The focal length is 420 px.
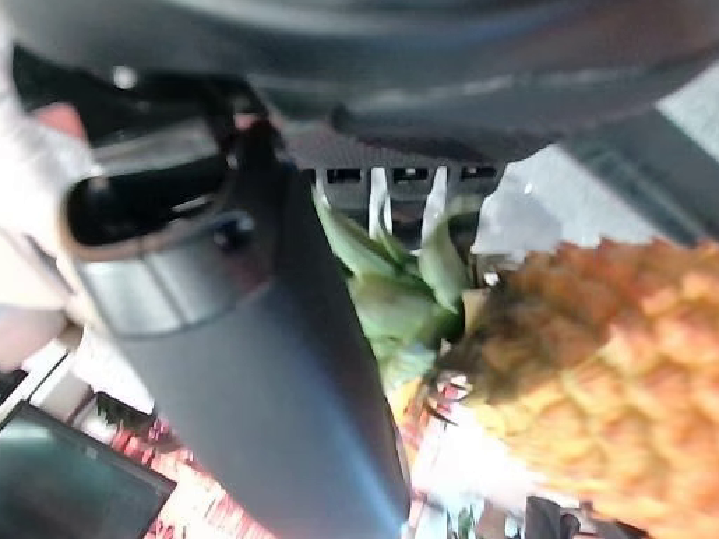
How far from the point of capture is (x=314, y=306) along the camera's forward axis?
0.217ft

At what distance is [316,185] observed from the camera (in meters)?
0.123

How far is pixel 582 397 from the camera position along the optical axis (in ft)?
0.373

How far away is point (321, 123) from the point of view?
6.4 centimetres

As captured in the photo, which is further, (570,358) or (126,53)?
(570,358)

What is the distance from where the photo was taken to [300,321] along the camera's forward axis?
0.064m

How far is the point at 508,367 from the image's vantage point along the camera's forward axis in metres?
0.121

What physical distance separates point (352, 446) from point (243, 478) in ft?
0.068

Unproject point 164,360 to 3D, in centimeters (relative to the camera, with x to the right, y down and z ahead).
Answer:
(-2.8, 1.3, 6.0)

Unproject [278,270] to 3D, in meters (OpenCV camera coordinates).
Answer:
(-0.012, 0.000, 0.060)

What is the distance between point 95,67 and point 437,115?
44 millimetres

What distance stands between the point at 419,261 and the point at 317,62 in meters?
0.100

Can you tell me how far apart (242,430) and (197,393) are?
1.1cm

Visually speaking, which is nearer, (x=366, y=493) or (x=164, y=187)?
(x=164, y=187)

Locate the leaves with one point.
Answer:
[398, 286]

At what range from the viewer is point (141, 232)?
0.201 ft

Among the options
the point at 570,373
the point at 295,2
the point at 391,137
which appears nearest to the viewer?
the point at 295,2

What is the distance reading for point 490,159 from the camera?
0.264 ft
